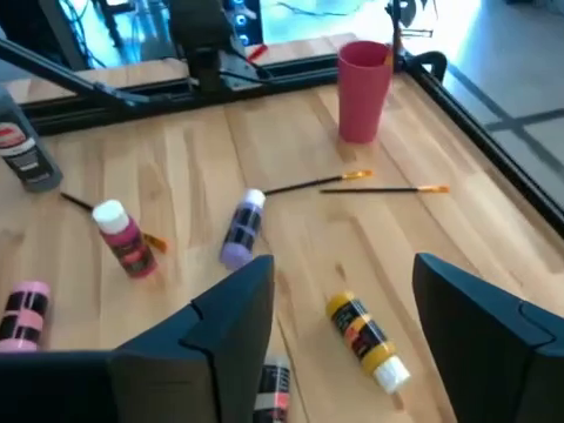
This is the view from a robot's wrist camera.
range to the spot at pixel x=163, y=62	743 mm
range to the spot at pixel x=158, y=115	644 mm
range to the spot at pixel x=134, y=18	2666 mm
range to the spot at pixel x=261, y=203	474 mm
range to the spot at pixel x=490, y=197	487 mm
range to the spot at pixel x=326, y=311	401 mm
